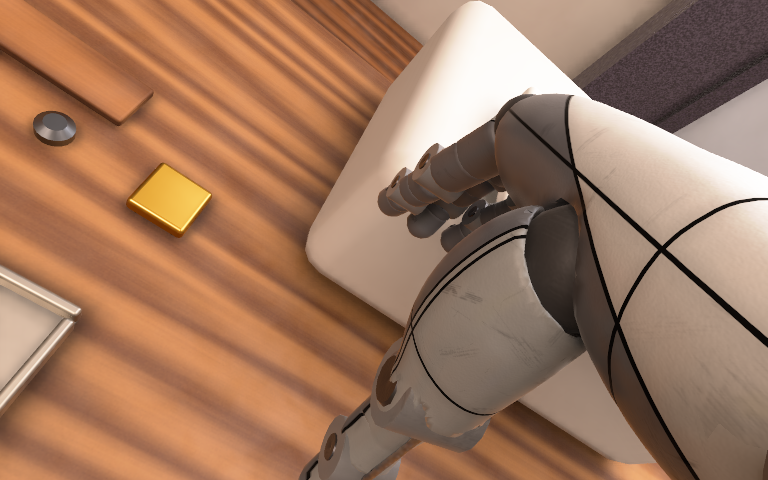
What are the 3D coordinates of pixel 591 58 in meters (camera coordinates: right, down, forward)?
(0.492, -0.430, 1.130)

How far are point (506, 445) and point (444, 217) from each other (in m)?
0.366

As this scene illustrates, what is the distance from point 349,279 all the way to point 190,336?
0.450 feet

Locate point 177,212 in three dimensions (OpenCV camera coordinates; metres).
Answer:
(-0.169, -0.023, 0.391)

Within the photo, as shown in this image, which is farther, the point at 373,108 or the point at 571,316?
the point at 373,108

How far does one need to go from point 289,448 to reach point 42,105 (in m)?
0.337

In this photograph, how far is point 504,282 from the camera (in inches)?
3.35

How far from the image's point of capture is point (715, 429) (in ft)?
0.176

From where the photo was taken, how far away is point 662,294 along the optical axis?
6.1 centimetres

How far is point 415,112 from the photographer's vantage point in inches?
14.35

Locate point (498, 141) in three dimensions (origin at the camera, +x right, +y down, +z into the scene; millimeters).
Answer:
(29, -25, 121)

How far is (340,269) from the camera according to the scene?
417 mm

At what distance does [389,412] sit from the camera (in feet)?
0.359

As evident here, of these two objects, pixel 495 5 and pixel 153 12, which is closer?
pixel 153 12

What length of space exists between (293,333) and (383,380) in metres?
0.315

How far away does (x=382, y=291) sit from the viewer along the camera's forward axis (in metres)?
0.422

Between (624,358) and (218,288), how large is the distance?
37.6 centimetres

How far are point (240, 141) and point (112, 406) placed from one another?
0.259 m

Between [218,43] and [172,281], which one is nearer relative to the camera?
[172,281]

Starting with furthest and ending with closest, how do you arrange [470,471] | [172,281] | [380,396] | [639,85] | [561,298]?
1. [639,85]
2. [470,471]
3. [172,281]
4. [380,396]
5. [561,298]

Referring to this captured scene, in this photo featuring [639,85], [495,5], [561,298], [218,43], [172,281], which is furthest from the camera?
[495,5]

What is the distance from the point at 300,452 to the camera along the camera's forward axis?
1.246 ft

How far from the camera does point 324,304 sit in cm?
44.6
